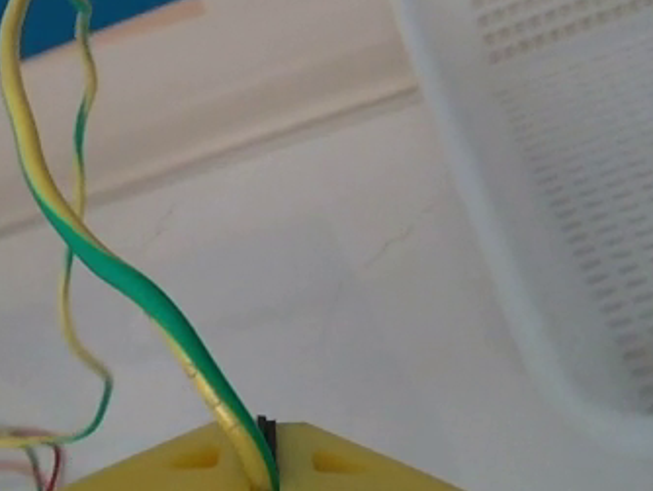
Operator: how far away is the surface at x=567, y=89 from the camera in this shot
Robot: It's 19.9 inches away.
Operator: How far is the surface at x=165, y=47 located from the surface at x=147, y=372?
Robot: approx 9.0 inches
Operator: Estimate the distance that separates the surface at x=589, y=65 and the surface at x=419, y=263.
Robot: Roughly 7.0 inches in a straight line.
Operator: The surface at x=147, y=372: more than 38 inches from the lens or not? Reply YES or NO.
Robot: NO
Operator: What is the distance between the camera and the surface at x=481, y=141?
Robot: Its depth is about 18.2 inches.
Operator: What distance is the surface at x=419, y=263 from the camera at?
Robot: About 18.5 inches from the camera.
